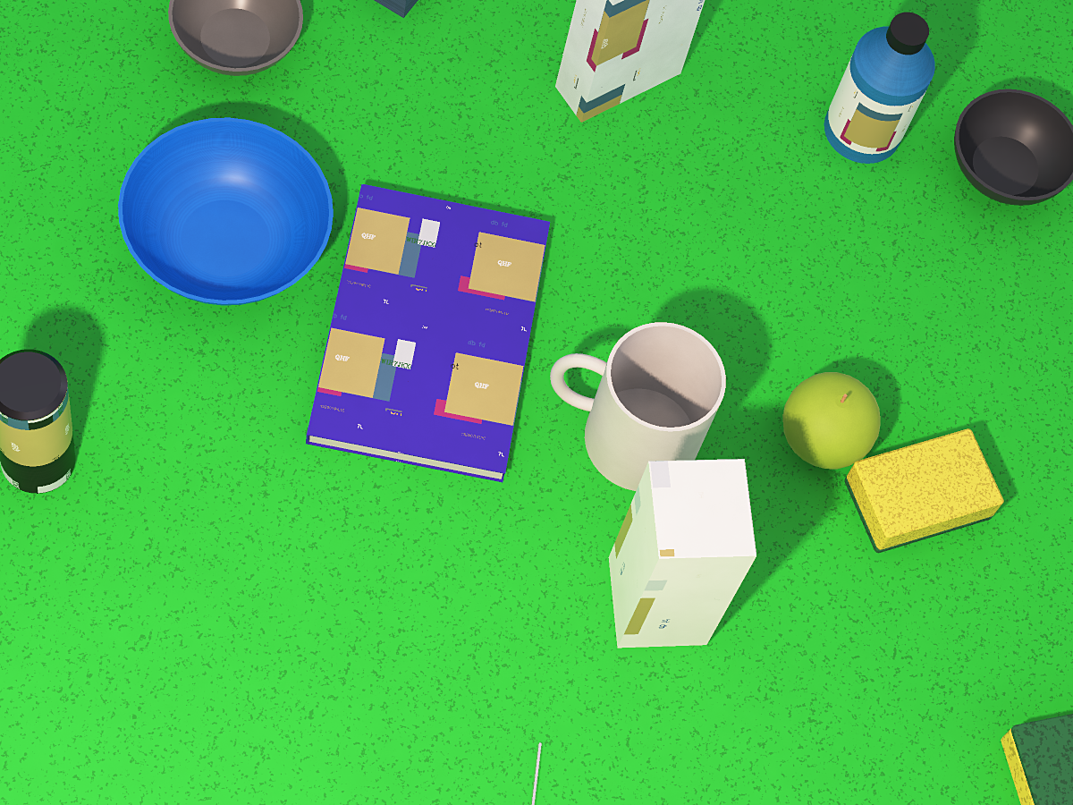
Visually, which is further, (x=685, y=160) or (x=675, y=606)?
(x=685, y=160)

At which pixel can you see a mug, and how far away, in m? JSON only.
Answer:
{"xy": [654, 391], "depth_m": 1.851}

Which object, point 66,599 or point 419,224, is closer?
point 66,599

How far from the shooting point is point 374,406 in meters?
1.803

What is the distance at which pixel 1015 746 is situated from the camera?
5.728 feet

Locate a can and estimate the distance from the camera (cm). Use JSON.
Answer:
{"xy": [35, 422], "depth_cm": 164.7}

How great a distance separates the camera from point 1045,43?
2039 millimetres

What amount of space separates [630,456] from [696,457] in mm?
84

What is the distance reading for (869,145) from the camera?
1.942 metres

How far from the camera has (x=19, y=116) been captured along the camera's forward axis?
1888 mm

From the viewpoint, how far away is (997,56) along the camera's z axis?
202.8 centimetres

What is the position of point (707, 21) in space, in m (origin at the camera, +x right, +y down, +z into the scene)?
(0.140, -0.312, 2.006)

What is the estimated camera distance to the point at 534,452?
1.822 m

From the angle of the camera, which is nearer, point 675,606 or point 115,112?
point 675,606

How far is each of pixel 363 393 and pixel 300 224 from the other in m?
0.147

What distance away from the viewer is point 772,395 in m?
1.867

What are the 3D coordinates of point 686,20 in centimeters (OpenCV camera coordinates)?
(11.6, -29.6, 189.8)

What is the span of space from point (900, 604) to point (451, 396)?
0.365 meters

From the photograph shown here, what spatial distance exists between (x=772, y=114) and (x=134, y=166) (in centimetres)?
51.4
